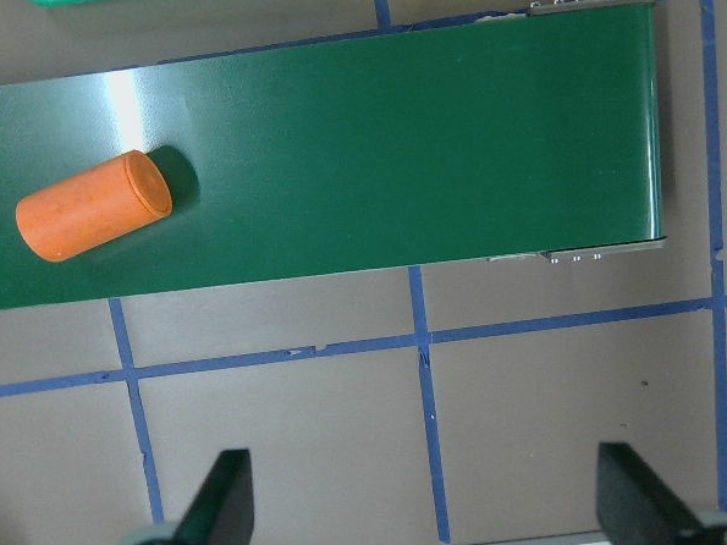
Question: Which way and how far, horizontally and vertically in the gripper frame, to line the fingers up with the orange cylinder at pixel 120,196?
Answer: left 174 mm / up 72 mm

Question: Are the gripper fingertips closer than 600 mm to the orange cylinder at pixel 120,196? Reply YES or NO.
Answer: YES

